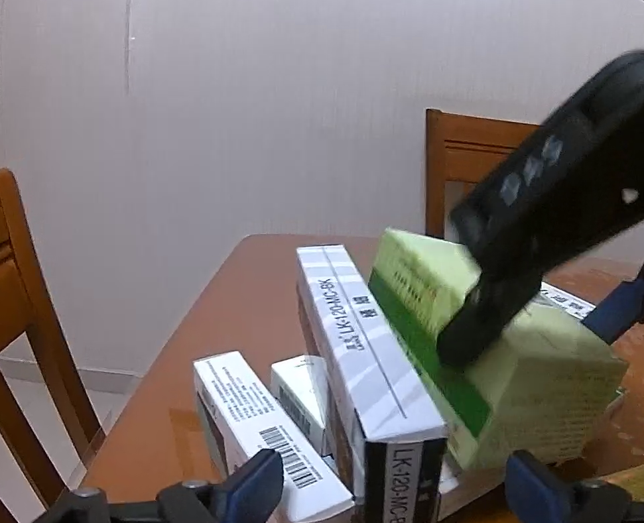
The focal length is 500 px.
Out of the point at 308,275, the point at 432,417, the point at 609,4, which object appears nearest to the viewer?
the point at 432,417

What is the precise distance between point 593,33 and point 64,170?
1.362 m

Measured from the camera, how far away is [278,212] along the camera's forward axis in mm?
1185

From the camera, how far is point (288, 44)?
3.439 feet

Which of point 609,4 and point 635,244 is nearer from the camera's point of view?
point 609,4

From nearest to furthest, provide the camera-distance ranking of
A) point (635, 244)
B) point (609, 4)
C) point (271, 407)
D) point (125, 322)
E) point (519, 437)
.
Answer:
point (519, 437) < point (271, 407) < point (609, 4) < point (635, 244) < point (125, 322)

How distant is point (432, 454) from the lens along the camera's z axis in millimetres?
144

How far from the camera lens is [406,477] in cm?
14.6

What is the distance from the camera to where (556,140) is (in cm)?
10.6

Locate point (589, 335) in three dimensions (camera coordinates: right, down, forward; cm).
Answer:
(11.1, 2.8, 18.3)

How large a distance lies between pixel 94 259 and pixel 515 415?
1.341 metres

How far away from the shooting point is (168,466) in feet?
0.829

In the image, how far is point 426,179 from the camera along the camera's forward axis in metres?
1.037

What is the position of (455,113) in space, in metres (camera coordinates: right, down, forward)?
(0.286, -0.340, 1.052)

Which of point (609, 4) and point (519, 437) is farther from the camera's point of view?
point (609, 4)

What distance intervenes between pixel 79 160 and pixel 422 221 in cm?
90.6

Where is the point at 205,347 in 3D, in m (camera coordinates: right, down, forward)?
(-0.091, 0.064, 0.373)

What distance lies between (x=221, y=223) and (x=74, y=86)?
22.15 inches

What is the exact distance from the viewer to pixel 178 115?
1131 mm

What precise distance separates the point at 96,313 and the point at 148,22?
2.689 feet

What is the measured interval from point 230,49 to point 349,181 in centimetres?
42.6

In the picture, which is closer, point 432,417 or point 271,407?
point 432,417

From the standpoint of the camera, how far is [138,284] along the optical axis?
1305 millimetres
